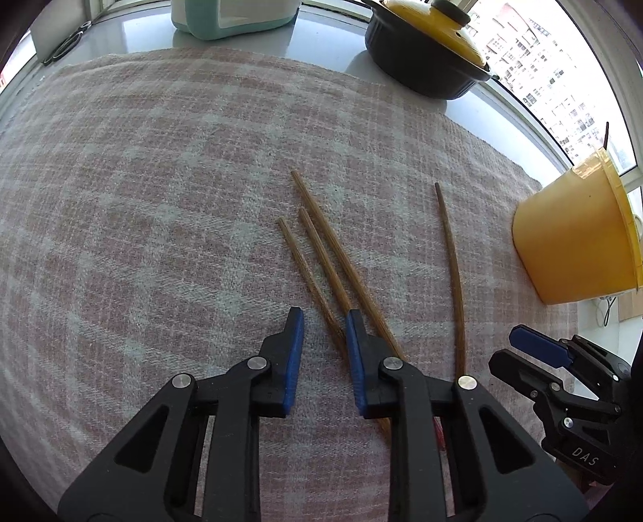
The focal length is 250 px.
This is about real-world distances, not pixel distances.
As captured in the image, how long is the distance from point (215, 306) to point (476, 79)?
0.320 meters

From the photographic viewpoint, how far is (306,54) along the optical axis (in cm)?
19.7

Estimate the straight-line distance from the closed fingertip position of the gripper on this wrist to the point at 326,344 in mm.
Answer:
15

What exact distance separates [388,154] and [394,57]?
0.453ft

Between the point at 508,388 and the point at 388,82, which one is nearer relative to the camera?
the point at 508,388

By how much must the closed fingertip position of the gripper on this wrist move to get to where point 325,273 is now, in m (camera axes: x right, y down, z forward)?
(0.002, -0.024, 0.006)

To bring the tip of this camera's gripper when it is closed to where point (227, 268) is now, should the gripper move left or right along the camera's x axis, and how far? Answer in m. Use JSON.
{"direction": "left", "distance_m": 0.049}

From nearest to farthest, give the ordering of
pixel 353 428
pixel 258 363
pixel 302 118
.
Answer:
pixel 258 363 < pixel 353 428 < pixel 302 118

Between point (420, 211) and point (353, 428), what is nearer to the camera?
point (353, 428)

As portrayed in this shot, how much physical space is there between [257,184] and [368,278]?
0.281 feet

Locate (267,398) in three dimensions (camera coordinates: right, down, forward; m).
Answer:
(-0.017, 0.045, 0.066)

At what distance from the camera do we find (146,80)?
0.137 m

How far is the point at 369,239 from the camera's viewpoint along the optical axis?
0.493 feet

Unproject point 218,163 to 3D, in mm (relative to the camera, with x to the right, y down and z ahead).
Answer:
(-64, -56, 136)

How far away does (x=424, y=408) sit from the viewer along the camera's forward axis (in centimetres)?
5.5

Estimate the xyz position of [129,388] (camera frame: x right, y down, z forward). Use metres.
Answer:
(-0.103, 0.072, 0.087)

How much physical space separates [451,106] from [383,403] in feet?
1.089

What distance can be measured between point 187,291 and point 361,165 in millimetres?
137

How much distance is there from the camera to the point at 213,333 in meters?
0.111

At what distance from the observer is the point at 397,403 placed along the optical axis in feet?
0.201

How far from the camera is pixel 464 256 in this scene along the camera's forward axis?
0.564 ft

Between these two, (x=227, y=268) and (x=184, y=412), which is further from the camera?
(x=227, y=268)

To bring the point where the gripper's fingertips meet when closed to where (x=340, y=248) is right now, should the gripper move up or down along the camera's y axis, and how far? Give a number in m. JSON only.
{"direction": "up", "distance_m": 0.038}

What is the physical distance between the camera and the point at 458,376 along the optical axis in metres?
0.141

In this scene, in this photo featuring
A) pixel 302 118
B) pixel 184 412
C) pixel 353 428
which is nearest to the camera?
pixel 184 412

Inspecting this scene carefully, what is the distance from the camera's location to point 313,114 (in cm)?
16.8

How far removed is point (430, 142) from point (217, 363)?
0.239m
